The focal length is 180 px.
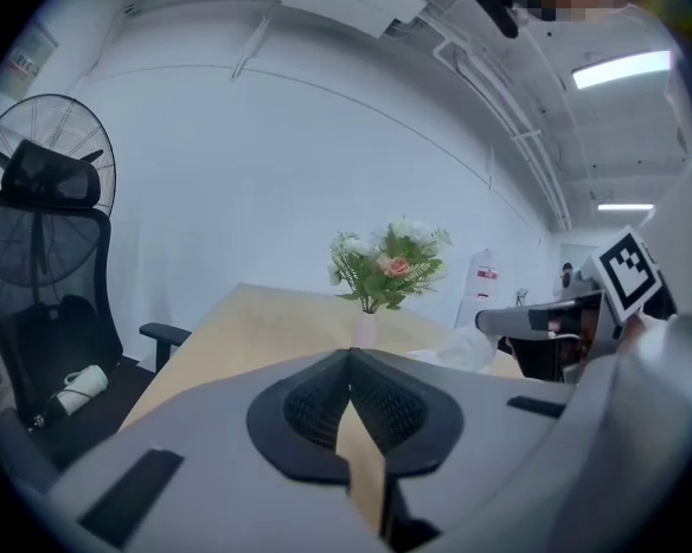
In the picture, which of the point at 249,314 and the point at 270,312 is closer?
the point at 249,314

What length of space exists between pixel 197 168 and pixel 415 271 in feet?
3.83

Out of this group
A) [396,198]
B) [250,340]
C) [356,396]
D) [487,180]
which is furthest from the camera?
[487,180]

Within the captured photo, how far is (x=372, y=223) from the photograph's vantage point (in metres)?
1.11

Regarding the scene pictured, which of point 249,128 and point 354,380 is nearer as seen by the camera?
point 354,380

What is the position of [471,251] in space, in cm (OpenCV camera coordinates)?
(123.1, -23.4, 153.2)

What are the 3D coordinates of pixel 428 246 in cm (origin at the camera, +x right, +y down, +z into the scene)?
(14.7, -5.2, 29.8)

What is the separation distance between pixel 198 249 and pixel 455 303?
2.03 m

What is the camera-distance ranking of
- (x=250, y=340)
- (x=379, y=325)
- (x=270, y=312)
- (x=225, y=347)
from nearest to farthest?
(x=225, y=347) → (x=250, y=340) → (x=270, y=312) → (x=379, y=325)

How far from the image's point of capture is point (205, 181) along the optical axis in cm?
74.2

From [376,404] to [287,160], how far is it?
112.5 cm

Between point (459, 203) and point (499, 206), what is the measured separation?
0.89 m

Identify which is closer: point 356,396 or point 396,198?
point 356,396

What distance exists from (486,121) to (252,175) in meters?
2.81

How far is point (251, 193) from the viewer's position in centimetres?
84.3

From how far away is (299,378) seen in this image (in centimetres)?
7.6

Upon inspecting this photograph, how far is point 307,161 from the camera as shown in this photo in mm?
911

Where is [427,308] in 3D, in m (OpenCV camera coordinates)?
(0.678, 0.274, 1.411)

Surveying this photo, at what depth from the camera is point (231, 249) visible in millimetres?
858

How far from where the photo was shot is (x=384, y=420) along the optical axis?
7.6cm

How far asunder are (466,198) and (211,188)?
6.569ft

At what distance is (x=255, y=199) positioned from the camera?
0.86 m

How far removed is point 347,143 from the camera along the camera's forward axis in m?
0.97
